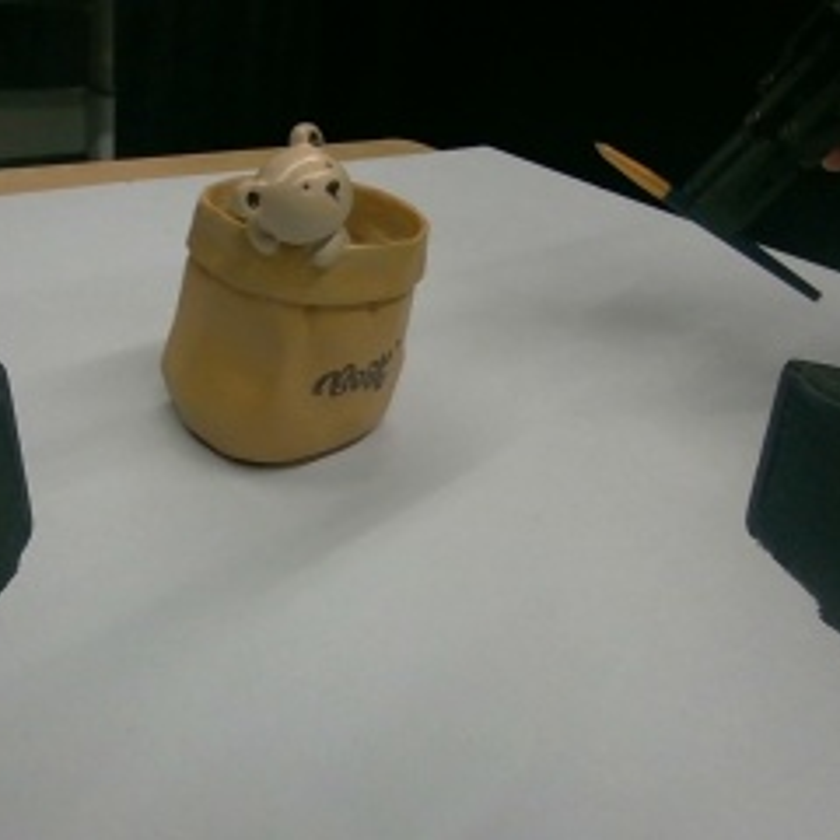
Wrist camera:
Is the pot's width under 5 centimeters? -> no
